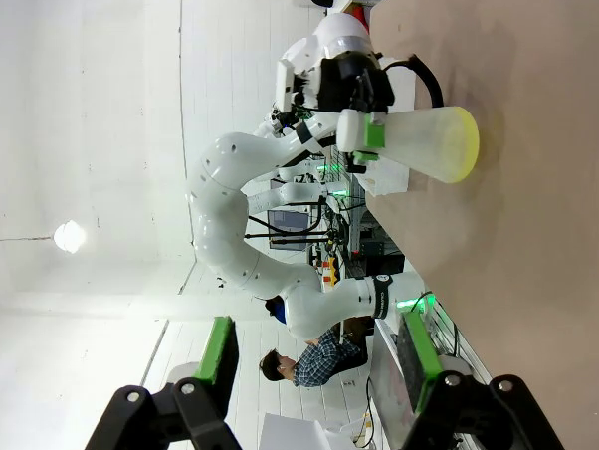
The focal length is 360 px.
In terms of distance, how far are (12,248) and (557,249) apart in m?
5.115

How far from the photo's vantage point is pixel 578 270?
0.268 metres

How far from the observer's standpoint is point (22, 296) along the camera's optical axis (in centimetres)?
332.8

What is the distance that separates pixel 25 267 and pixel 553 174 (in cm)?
526.5

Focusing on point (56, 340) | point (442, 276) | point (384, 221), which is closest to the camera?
point (442, 276)

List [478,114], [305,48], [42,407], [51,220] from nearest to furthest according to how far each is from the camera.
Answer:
[478,114] < [305,48] < [42,407] < [51,220]

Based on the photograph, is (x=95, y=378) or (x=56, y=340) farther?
(x=56, y=340)

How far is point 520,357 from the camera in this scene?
1.144ft

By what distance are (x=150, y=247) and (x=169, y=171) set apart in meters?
1.039

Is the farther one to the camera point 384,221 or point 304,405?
point 304,405

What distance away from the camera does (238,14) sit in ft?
12.128

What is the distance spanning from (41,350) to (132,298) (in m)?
1.303

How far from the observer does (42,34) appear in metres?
3.171

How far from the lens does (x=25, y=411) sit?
1982 mm

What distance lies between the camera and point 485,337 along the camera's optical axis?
43.5cm

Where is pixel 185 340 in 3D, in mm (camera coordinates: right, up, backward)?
(-1129, -1141, -3310)

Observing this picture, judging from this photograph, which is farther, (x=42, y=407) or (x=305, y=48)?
(x=42, y=407)

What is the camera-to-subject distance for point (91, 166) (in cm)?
389.8

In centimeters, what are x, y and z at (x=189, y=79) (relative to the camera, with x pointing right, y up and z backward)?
(-129.3, 171.3, -385.9)

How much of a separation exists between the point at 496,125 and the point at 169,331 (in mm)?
3601

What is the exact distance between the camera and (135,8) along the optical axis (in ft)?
11.163

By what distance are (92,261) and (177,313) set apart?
1.609 m

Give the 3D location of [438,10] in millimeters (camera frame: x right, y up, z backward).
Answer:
(236, 369, -508)
